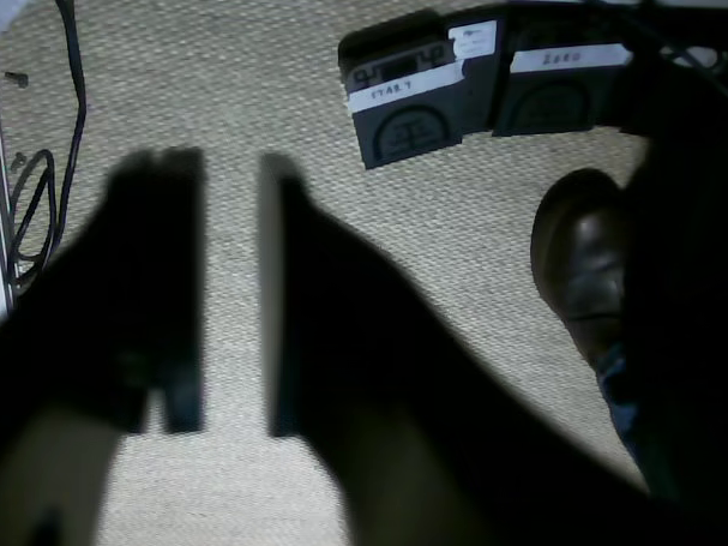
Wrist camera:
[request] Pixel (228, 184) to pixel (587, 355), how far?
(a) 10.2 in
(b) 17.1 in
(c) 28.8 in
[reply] (b) 17.1 in
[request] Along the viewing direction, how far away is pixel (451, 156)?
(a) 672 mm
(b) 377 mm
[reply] (a) 672 mm
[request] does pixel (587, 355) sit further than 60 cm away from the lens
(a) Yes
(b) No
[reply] (a) Yes
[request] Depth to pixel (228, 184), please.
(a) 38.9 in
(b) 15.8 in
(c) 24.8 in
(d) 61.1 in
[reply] (c) 24.8 in
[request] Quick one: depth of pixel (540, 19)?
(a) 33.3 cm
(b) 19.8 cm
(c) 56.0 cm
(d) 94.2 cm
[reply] (c) 56.0 cm
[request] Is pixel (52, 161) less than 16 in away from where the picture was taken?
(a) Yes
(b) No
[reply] (b) No
